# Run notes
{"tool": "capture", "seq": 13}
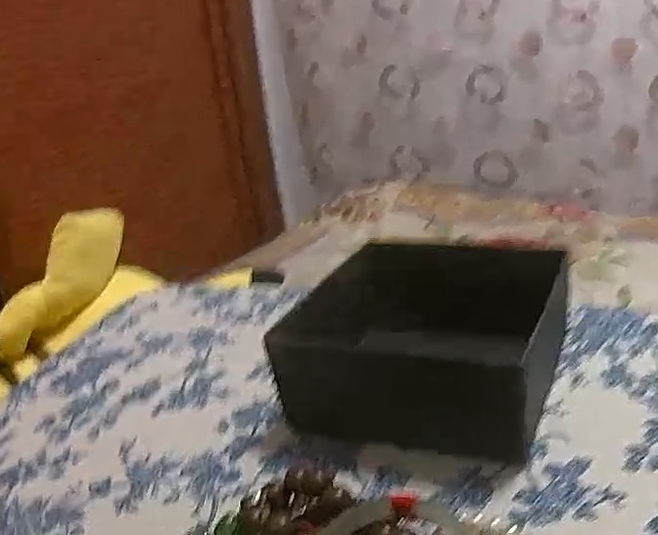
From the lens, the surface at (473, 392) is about 24.5 cm away.
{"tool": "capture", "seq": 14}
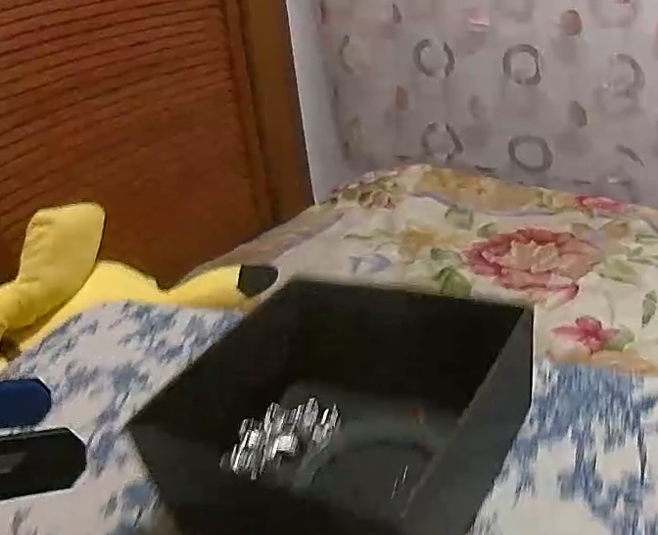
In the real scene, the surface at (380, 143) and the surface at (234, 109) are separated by 106.4 cm, point to point.
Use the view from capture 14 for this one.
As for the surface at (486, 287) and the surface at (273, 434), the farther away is the surface at (486, 287).
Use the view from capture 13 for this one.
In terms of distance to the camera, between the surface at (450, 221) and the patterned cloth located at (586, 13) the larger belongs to the patterned cloth located at (586, 13).
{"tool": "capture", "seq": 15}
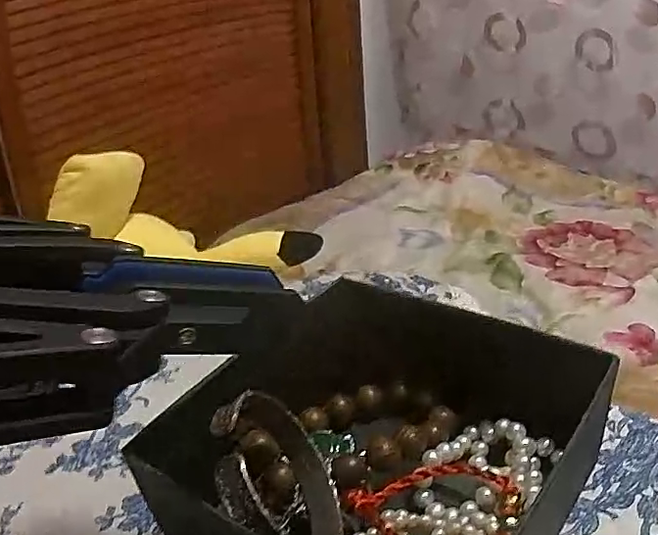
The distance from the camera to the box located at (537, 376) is 21.9 cm.
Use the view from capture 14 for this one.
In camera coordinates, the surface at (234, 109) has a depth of 137.4 cm.
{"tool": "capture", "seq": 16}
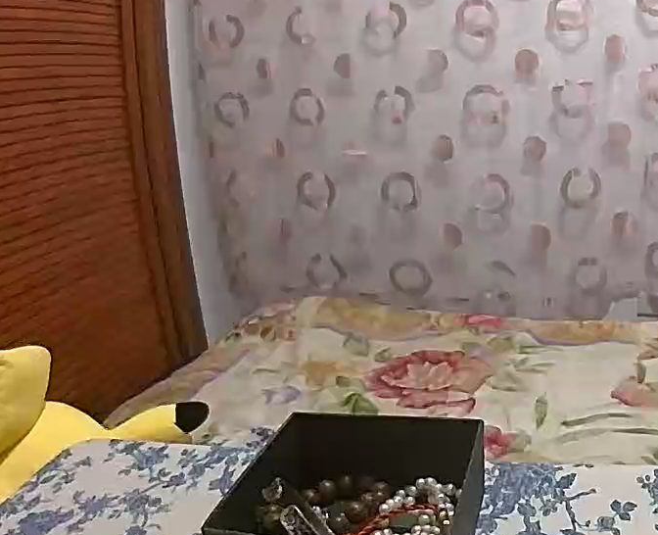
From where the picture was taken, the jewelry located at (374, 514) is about 33.6 cm away.
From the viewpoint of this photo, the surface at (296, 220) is 238.4 cm away.
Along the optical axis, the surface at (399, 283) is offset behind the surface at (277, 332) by 81.4 cm.
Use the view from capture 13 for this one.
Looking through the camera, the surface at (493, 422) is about 24.8 cm away.
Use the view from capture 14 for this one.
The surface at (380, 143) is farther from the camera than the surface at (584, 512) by 214.0 cm.
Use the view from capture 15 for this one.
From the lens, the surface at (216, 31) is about 111.4 cm away.
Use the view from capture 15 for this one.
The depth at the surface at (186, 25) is 105.4 cm.
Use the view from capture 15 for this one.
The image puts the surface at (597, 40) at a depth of 176.6 cm.
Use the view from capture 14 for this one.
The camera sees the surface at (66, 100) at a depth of 98.6 cm.
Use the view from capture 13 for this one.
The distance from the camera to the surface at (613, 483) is 22.8 cm.
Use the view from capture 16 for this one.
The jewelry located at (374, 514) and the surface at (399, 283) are 197.8 cm apart.
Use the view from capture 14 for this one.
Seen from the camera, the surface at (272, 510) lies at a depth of 19.3 cm.
